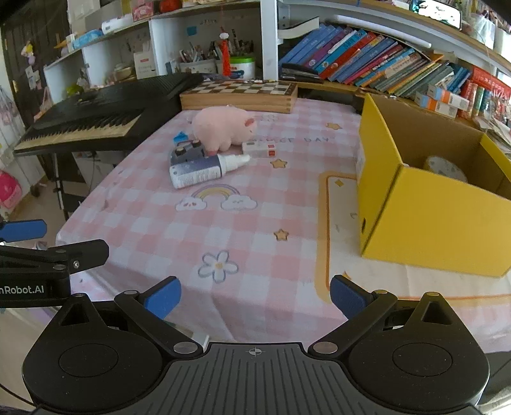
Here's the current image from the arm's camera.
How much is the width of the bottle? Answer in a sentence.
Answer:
For the bottle, the width is 3.3 centimetres.
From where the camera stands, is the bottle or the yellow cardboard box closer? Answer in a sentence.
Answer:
The bottle and the yellow cardboard box differ in depth, and the closer of them is the yellow cardboard box.
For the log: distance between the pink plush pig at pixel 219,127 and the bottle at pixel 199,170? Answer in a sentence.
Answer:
The distance from the pink plush pig at pixel 219,127 to the bottle at pixel 199,170 is 9.1 centimetres.
